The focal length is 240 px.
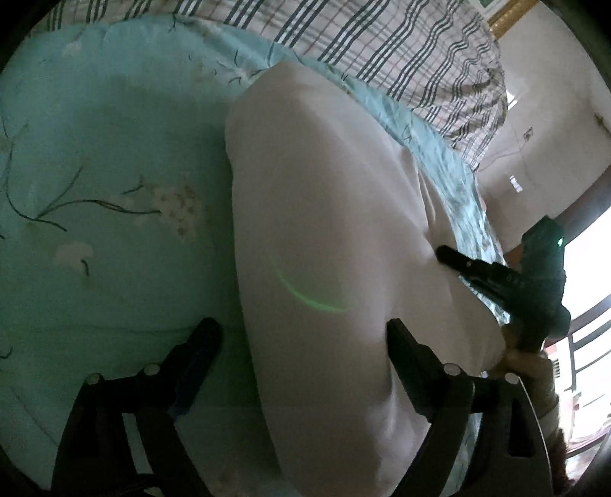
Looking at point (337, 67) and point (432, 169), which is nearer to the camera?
point (337, 67)

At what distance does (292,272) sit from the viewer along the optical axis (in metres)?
0.101

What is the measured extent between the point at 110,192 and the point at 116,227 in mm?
29

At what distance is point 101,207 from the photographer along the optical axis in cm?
11.1

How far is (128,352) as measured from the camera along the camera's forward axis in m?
0.095

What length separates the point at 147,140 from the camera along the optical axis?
141 millimetres

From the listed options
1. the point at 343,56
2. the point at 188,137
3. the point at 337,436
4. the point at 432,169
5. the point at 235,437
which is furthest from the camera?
the point at 432,169

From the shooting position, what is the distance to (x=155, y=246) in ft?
0.409

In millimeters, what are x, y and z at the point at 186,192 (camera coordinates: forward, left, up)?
(148, 80, 45)

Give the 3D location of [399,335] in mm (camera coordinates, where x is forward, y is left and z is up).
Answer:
(100, -46, -37)

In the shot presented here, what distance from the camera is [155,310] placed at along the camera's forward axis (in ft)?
0.368

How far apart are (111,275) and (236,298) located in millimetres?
80

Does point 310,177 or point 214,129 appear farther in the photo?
point 214,129

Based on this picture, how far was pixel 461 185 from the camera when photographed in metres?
0.518

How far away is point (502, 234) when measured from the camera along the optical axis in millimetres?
1460

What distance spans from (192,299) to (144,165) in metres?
0.105

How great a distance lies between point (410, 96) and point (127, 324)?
598 mm
